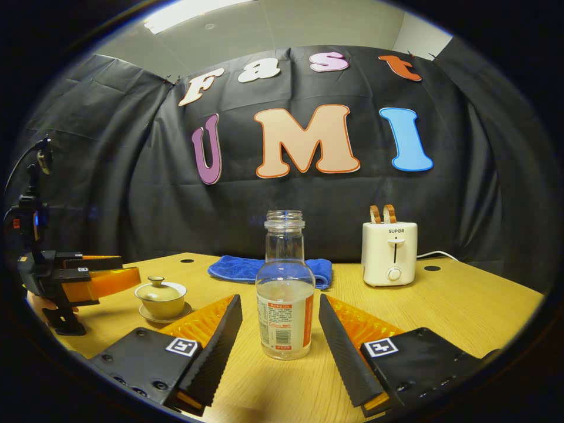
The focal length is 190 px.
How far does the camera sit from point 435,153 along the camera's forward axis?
487 millimetres

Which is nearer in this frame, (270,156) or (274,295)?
(274,295)

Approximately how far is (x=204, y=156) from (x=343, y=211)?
0.618 metres

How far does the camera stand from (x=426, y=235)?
1.696 ft

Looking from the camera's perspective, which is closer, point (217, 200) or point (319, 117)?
point (319, 117)

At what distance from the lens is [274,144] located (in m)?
0.654

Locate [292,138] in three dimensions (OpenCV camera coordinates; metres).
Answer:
(0.039, -0.303, 0.636)

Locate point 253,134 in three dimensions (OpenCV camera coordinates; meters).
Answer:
(-0.114, -0.345, 0.680)

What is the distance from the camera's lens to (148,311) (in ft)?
0.621

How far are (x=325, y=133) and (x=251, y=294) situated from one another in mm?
614

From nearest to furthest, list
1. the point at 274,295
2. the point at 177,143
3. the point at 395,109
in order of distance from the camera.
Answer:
1. the point at 274,295
2. the point at 395,109
3. the point at 177,143

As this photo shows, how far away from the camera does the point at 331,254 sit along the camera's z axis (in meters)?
0.632

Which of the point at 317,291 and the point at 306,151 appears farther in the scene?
the point at 306,151

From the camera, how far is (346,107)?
0.582 meters

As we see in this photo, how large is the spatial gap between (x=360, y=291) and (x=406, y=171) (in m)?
0.472

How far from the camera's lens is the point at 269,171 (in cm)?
66.1

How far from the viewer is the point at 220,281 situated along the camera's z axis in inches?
17.78

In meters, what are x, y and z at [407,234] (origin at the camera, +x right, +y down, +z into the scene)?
(0.269, 0.055, 0.335)

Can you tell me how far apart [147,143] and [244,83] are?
64.6 centimetres

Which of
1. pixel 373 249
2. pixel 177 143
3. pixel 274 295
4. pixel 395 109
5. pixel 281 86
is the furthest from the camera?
pixel 177 143

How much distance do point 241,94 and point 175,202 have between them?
66.1cm

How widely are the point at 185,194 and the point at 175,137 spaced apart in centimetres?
36.8

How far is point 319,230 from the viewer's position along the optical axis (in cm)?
63.0
